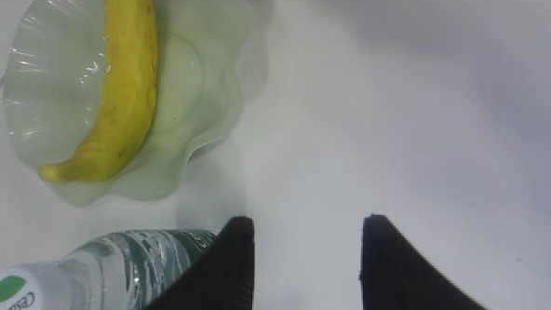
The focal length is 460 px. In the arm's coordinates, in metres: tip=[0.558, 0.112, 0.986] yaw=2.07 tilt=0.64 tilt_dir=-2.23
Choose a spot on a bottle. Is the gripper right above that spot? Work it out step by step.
Bottle: at (79, 296)
Where the gripper would land: (390, 235)
Error right in the picture: about -0.122 m
Error up in the picture: about -0.025 m
Picture right, in the arm's axes = (cos(yaw), sin(yaw)) = (cos(2.07), sin(2.07)) = (-0.479, 0.878)
Picture up, in the arm's axes = (-sin(yaw), cos(yaw)) = (-0.878, -0.479)
Move = error right * picture right + error up * picture up = -0.122 * (-0.479, 0.878) + (-0.025) * (-0.878, -0.479) = (0.080, -0.095) m
New position = tip + move = (0.558, 0.112) + (0.080, -0.095) = (0.638, 0.017) m
Length of the move = sqrt(0.080^2 + (-0.095)^2) = 0.124 m
Lined up (within 0.02 m)? 0.124 >= 0.02, so no
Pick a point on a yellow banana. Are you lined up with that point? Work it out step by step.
Yellow banana: at (116, 136)
Where the gripper would land: (390, 235)
Error right in the picture: about -0.197 m
Error up in the picture: about 0.072 m
Picture right, in the arm's axes = (cos(yaw), sin(yaw)) = (cos(2.07), sin(2.07)) = (-0.479, 0.878)
Picture up, in the arm's axes = (-sin(yaw), cos(yaw)) = (-0.878, -0.479)
Move = error right * picture right + error up * picture up = -0.197 * (-0.479, 0.878) + 0.072 * (-0.878, -0.479) = (0.031, -0.207) m
New position = tip + move = (0.558, 0.112) + (0.031, -0.207) = (0.589, -0.095) m
Length of the move = sqrt(0.031^2 + (-0.207)^2) = 0.209 m
Lined up (within 0.02 m)? 0.209 >= 0.02, so no
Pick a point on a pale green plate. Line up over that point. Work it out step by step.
Pale green plate: at (57, 63)
Where the gripper would land: (390, 235)
Error right in the picture: about -0.275 m
Error up in the picture: about 0.142 m
Picture right, in the arm's axes = (cos(yaw), sin(yaw)) = (cos(2.07), sin(2.07)) = (-0.479, 0.878)
Picture up, in the arm's axes = (-sin(yaw), cos(yaw)) = (-0.878, -0.479)
Move = error right * picture right + error up * picture up = -0.275 * (-0.479, 0.878) + 0.142 * (-0.878, -0.479) = (0.007, -0.309) m
New position = tip + move = (0.558, 0.112) + (0.007, -0.309) = (0.565, -0.197) m
Length of the move = sqrt(0.007^2 + (-0.309)^2) = 0.309 m
Lined up already (within 0.02 m)? 0.309 >= 0.02, so no
